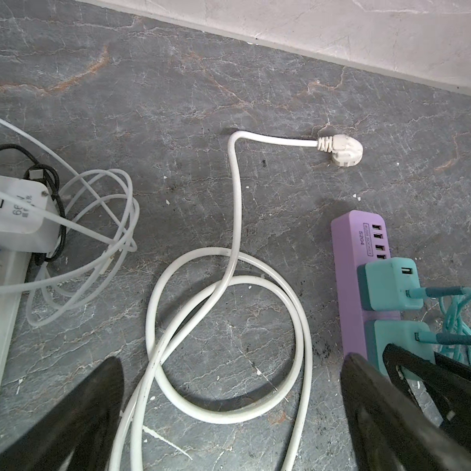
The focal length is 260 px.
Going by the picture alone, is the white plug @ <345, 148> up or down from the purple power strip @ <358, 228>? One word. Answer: up
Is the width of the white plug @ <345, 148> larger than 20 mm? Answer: yep
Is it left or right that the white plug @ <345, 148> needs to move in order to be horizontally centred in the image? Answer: left
